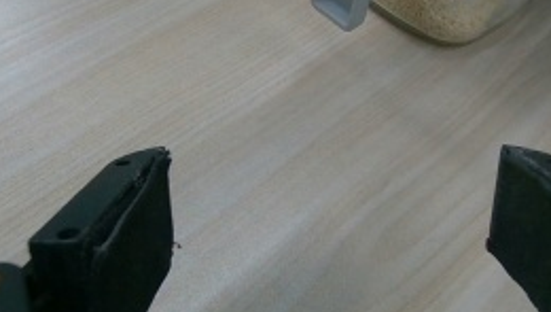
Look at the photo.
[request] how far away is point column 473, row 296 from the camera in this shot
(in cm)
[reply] 13.8
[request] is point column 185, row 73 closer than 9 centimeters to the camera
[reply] no
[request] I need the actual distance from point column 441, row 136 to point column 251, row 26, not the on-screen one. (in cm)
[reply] 9.1
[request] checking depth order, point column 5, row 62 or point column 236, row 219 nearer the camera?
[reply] point column 236, row 219
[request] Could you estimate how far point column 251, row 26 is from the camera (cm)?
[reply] 19.5
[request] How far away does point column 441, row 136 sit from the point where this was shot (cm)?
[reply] 16.7
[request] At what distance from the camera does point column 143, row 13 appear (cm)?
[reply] 19.8
